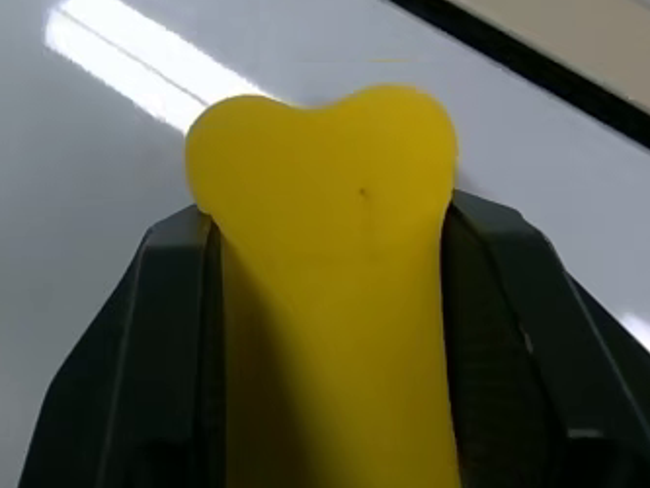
Let me check the distance from pixel (x=580, y=346) to the eraser @ (x=328, y=276).
A: 1.3 cm
B: 2.8 cm

B

Let me check the distance from pixel (x=38, y=75) to pixel (x=239, y=225).
A: 3.6 cm
B: 5.4 cm

B

Let me check the distance from pixel (x=272, y=233) to pixel (x=106, y=387).
A: 1.7 cm
B: 2.8 cm
C: 1.1 cm

B

Let me check the distance from pixel (x=522, y=235) to pixel (x=145, y=315).
A: 2.2 cm
B: 1.3 cm
C: 3.9 cm

C

Which sits closer to the camera, pixel (x=106, y=387) or pixel (x=239, y=225), in this frame?
A: pixel (x=106, y=387)
B: pixel (x=239, y=225)

A

How far away from the viewer does pixel (x=580, y=346) sit?
A: 29.8 cm
B: 14.4 cm
C: 7.0 cm
D: 3.4 cm

C

